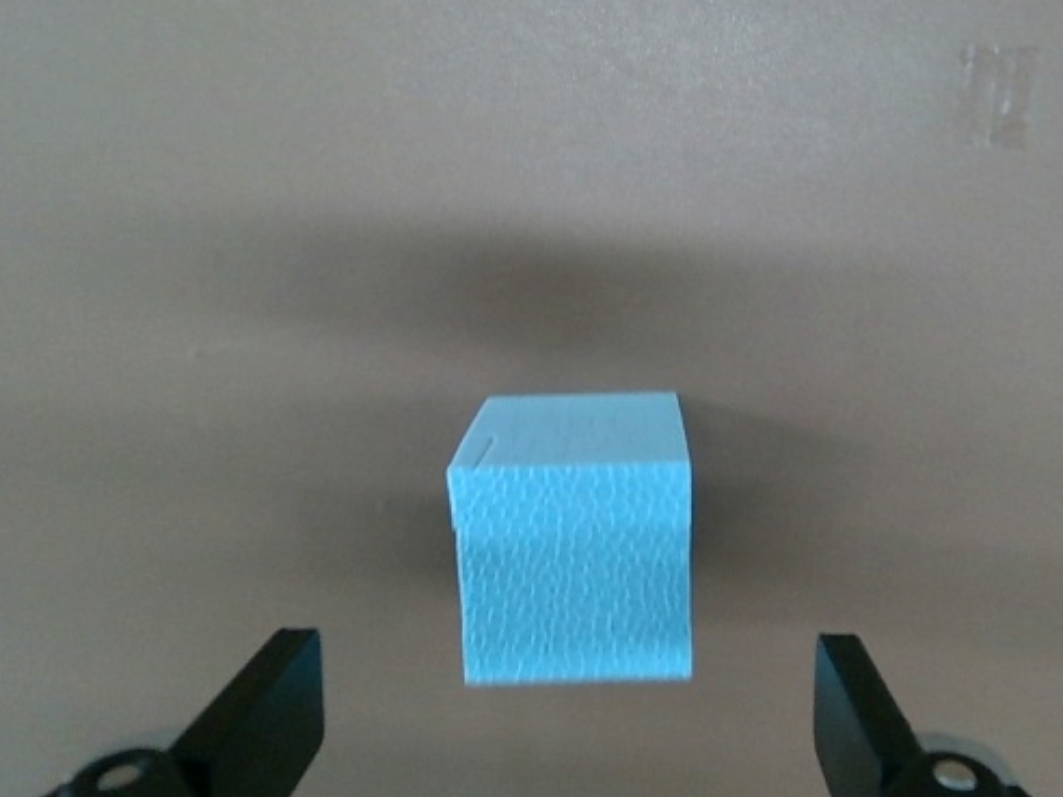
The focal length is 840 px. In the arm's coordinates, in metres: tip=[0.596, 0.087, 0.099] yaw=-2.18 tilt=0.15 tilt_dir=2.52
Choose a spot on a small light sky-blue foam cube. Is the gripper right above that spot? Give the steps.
Small light sky-blue foam cube: at (567, 484)
Spot straight below the gripper: (583, 541)
Offset right in the picture ≈ -0.003 m
Offset up in the picture ≈ 0.015 m
Picture right, in the arm's axes = (cos(yaw), sin(yaw)) = (cos(-2.18), sin(-2.18)) = (-0.572, -0.820)
Picture up, in the arm's axes = (-sin(yaw), cos(yaw)) = (0.820, -0.572)
Move = offset right × picture right + offset up × picture up = -0.003 × (-0.572, -0.820) + 0.015 × (0.820, -0.572) = (0.014, -0.006) m
New position = tip + move = (0.596, 0.087) + (0.014, -0.006) = (0.610, 0.081) m
Distance to move = √(0.014² + (-0.006)²) = 0.015 m
Lined up (within 0.02 m)? 0.015 < 0.02, so yes
